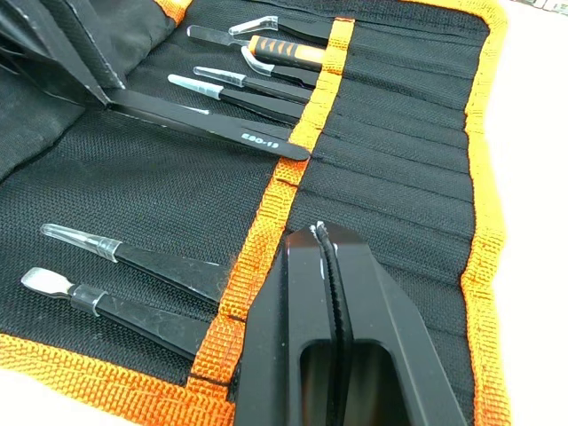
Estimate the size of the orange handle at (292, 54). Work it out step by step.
Physical span ≈ 3.7 cm
Endpoints: (248, 46), (322, 61)
Span in pixels = √((322 − 248)² + (61 − 46)²) = 76 px
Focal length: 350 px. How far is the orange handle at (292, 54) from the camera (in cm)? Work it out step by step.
Distance from the camera = focal length × physical span ÷ span in pixels = 350 × 3.7 ÷ 76 = 17.0 cm
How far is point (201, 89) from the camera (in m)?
0.154
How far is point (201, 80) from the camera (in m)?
0.161
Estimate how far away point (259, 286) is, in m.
0.097
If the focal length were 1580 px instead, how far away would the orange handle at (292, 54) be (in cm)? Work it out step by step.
Distance from the camera = focal length × physical span ÷ span in pixels = 1580 × 3.7 ÷ 76 = 76.9 cm
